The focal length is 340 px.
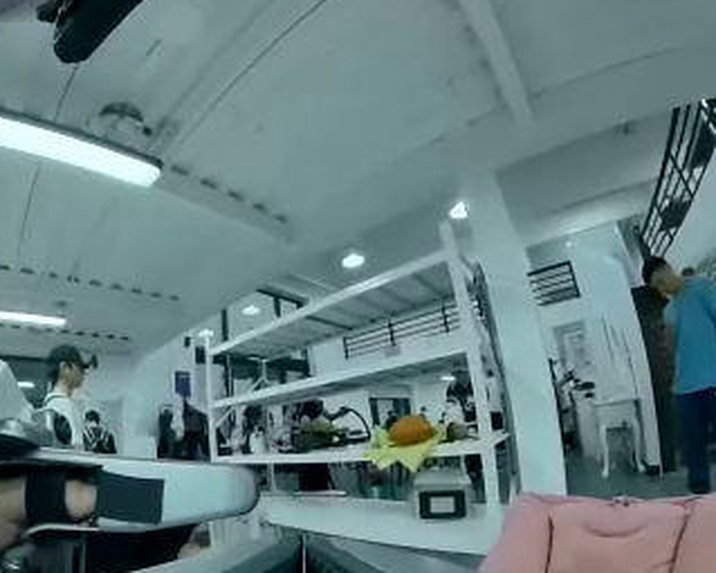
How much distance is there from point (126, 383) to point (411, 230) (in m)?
4.27

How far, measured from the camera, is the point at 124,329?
392.3 cm

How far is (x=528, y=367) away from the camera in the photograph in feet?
5.25

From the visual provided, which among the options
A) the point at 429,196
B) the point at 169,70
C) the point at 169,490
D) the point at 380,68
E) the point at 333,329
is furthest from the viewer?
the point at 429,196

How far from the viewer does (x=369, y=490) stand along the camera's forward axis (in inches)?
104.97

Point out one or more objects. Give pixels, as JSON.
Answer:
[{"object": "armchair", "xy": [629, 565]}]

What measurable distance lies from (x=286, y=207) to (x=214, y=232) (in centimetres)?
64.7

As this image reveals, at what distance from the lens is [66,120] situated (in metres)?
1.43

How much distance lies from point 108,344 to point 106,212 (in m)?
2.83

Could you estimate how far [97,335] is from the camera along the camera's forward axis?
12.806 ft

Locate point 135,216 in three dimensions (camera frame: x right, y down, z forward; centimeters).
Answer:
(-163.4, -60.2, 229.0)

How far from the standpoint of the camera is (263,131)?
1.96 m

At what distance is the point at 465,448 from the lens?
1.23 metres

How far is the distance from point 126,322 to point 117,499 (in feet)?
15.27

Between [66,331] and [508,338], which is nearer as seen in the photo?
[508,338]

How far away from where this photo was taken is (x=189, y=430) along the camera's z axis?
14.186ft

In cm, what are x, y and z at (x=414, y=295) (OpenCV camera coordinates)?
(31.7, 4.6, 194.9)

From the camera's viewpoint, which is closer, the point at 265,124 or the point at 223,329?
the point at 265,124
